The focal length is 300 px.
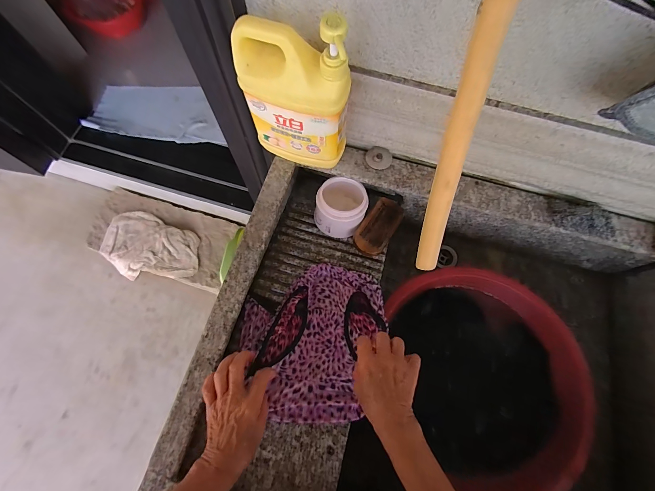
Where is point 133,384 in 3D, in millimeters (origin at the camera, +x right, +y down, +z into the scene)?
(-715, 513, 1103)

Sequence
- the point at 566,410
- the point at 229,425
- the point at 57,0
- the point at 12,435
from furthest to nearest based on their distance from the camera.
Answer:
1. the point at 57,0
2. the point at 12,435
3. the point at 566,410
4. the point at 229,425

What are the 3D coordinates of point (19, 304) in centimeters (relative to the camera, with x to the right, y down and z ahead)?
(-122.3, 23.5, 119.0)

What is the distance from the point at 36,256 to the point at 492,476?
5.722 feet

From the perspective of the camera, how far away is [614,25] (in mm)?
293

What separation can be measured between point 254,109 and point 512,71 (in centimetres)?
33.7

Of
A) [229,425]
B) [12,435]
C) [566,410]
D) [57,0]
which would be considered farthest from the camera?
[57,0]

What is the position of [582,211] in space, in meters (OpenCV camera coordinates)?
(0.403, -0.054, 0.474)

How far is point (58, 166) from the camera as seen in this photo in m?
1.14

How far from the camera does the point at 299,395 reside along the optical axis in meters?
0.45

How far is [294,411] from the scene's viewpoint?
17.32 inches

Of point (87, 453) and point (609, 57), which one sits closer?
point (609, 57)

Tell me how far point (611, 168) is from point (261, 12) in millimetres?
524

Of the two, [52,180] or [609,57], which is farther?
[52,180]

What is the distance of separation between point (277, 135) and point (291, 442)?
45.4cm

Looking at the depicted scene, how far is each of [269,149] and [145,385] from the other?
1.09 meters

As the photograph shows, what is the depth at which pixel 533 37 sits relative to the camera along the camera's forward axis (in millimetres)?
321

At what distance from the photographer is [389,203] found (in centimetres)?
59.4

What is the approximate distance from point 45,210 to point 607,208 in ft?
6.33

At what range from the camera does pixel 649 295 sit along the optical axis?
0.58m

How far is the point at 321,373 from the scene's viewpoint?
1.530 ft

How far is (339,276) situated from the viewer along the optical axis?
54.4 cm

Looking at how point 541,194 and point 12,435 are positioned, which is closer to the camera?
point 541,194
